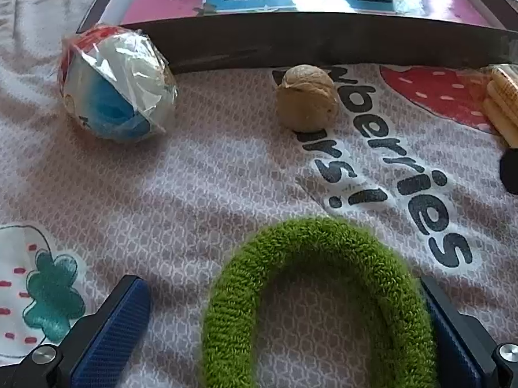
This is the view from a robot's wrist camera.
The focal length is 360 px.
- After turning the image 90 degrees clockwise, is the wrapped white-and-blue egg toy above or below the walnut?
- Above.
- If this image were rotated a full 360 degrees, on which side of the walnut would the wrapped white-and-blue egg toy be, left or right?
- Left.
